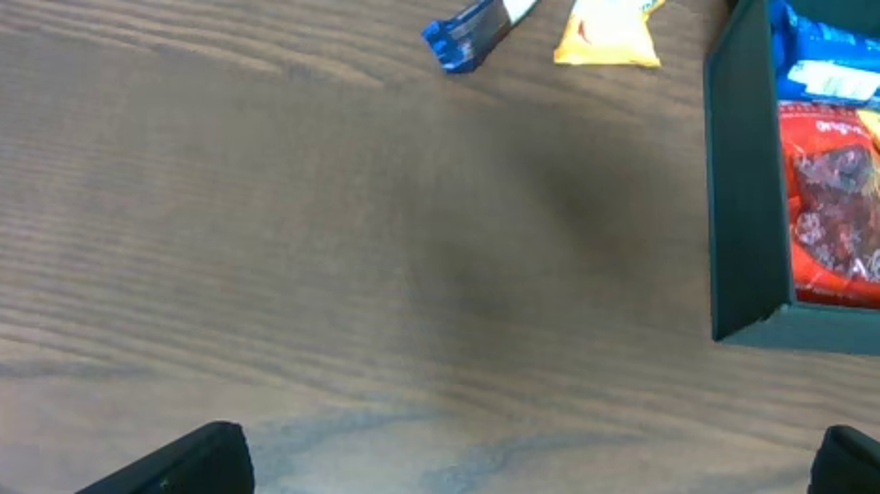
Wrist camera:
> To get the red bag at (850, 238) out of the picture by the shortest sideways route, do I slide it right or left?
right
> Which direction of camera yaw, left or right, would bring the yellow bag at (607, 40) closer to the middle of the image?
right
